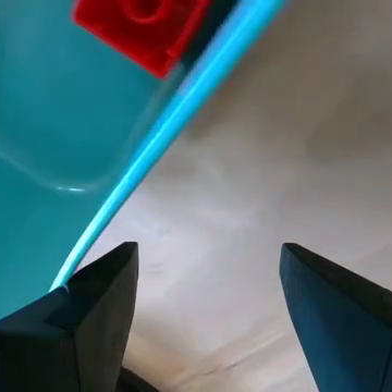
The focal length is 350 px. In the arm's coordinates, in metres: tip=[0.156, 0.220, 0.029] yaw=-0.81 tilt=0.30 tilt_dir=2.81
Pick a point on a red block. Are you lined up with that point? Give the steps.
Red block: pixel (142, 27)
Spot straight below the gripper: (236, 198)
Error right in the image ≈ -0.033 m
Error up in the image ≈ 0.064 m
Image right, in the arm's axes = (cos(yaw), sin(yaw)) = (cos(-0.81), sin(-0.81)) = (0.689, -0.724)
Image up, in the arm's axes = (-sin(yaw), cos(yaw)) = (0.724, 0.689)
Move = error right · image right + error up · image up = -0.033 · (0.689, -0.724) + 0.064 · (0.724, 0.689) = (0.024, 0.068) m
New position = tip + move = (0.156, 0.220) + (0.024, 0.068) = (0.180, 0.288) m
Length of the move = √(0.024² + 0.068²) = 0.072 m
Lined up (within 0.02 m)? 0.072 ≥ 0.02, so no
